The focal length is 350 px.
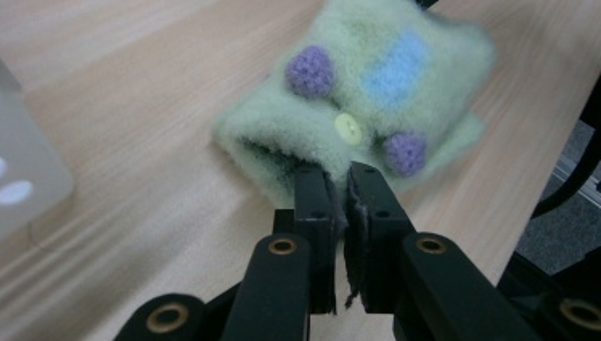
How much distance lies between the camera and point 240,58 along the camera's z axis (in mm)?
170

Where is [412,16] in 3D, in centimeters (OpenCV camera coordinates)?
(4.0, -5.5, 12.3)

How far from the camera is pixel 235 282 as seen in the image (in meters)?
0.121

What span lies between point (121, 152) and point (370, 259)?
107mm

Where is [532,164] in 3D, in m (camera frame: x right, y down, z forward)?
(0.119, -0.003, 0.176)

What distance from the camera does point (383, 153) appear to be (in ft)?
0.398

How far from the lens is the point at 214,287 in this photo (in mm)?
119

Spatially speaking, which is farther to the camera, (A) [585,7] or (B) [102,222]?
(A) [585,7]

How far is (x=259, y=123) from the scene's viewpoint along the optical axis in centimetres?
9.9

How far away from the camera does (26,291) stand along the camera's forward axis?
4.23 inches

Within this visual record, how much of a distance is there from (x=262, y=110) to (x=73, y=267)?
8.0 centimetres

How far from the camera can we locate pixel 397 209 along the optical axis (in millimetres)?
78

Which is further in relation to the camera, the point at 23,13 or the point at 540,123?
the point at 540,123

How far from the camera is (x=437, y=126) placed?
126mm

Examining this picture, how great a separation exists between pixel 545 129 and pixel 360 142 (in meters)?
0.135

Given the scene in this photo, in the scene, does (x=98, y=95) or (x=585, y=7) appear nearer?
(x=98, y=95)

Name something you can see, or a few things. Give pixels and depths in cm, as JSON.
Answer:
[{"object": "pouch", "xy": [368, 94], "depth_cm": 12.1}]

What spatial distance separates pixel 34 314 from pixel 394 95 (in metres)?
0.133
